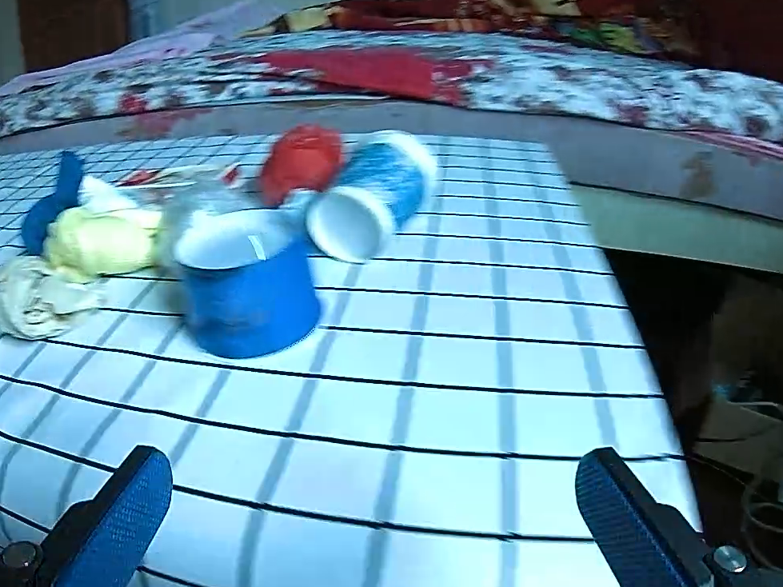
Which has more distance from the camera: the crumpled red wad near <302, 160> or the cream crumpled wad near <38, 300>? I'd go with the crumpled red wad.
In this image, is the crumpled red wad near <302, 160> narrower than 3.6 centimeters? No.
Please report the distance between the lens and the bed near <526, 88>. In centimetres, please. That's 57.6 centimeters.
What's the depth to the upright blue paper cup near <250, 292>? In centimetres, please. That's 22.9 centimeters.
